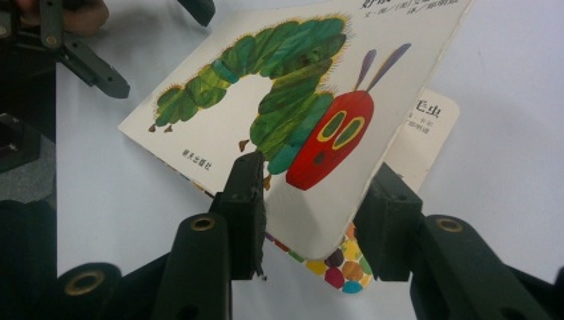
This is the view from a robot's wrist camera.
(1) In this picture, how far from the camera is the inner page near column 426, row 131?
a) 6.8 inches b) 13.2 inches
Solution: a
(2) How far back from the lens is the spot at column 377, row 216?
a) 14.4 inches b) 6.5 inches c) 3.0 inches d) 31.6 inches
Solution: c
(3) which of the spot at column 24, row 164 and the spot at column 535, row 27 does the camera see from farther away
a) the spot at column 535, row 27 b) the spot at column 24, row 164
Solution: b
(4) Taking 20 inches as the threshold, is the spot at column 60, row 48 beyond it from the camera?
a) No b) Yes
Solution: a
